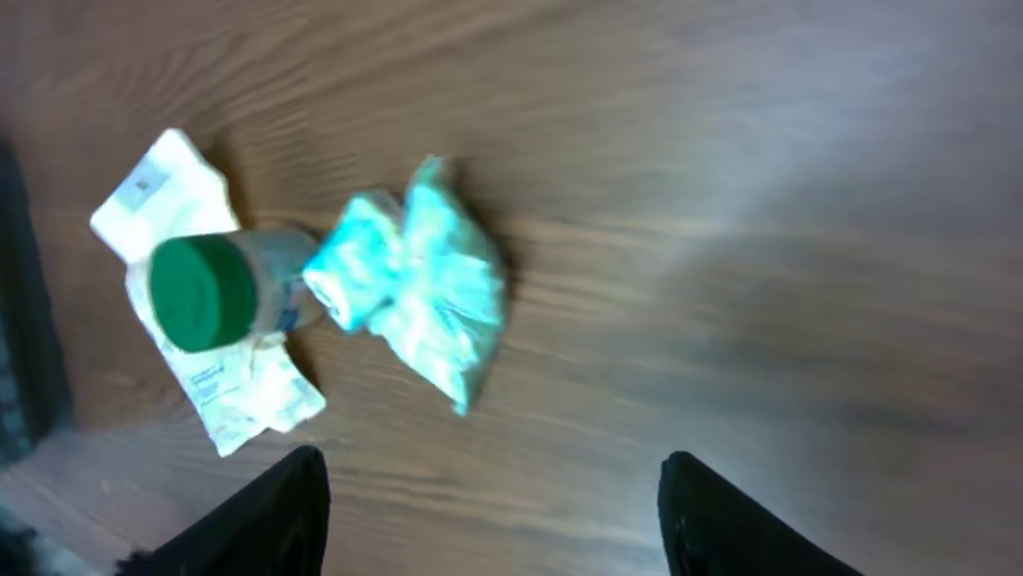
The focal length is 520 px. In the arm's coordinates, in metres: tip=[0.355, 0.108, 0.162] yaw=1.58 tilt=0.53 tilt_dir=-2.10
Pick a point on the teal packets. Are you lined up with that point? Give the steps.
Teal packets: at (416, 280)
Going straight down, the gripper lands at: (671, 307)
Error right in the picture ≈ -0.122 m
Error up in the picture ≈ 0.008 m
Picture right, in the arm's axes = (cos(yaw), sin(yaw)) = (cos(1.58), sin(1.58)) = (-0.009, 1.000)
Picture up, in the arm's axes = (-sin(yaw), cos(yaw)) = (-1.000, -0.009)
Move = error right × picture right + error up × picture up = -0.122 × (-0.009, 1.000) + 0.008 × (-1.000, -0.009) = (-0.007, -0.122) m
New position = tip + move = (0.355, 0.108) + (-0.007, -0.122) = (0.348, -0.014) m
Length of the move = √((-0.007)² + (-0.122)²) = 0.122 m
Lined up (within 0.02 m)? 0.122 ≥ 0.02, so no
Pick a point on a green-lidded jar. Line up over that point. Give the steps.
Green-lidded jar: at (202, 295)
Going straight down, the gripper lands at: (671, 307)
Error right in the picture ≈ -0.232 m
Error up in the picture ≈ -0.001 m
Picture right, in the arm's axes = (cos(yaw), sin(yaw)) = (cos(1.58), sin(1.58)) = (-0.009, 1.000)
Picture up, in the arm's axes = (-sin(yaw), cos(yaw)) = (-1.000, -0.009)
Move = error right × picture right + error up × picture up = -0.232 × (-0.009, 1.000) + (-0.001) × (-1.000, -0.009) = (0.003, -0.232) m
New position = tip + move = (0.355, 0.108) + (0.003, -0.232) = (0.358, -0.124) m
Length of the move = √(0.003² + (-0.232)²) = 0.232 m
Lined up before moving (within 0.02 m)? 0.232 ≥ 0.02, so no
